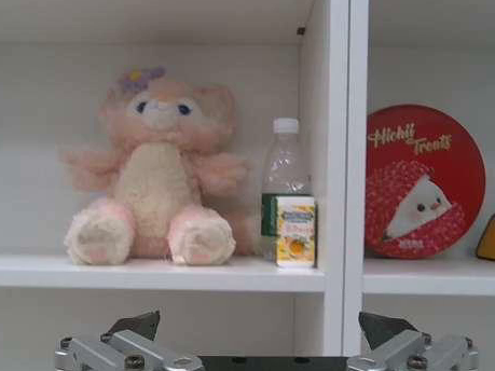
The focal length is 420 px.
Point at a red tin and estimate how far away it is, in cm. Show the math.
Position in the image: (425, 182)
Opposite edges: (425, 107), (425, 257)
Apparent size = 257 − 107 = 150 px
Actual size ≈ 21.0 cm
Depth = focal length × actual size ÷ apparent size = 420 × 21.0 ÷ 150 = 58.8 cm
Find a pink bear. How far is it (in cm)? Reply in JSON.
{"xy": [160, 177], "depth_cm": 54.0}
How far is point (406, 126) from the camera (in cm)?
58.7
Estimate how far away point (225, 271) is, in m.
0.443
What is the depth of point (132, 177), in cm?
54.5
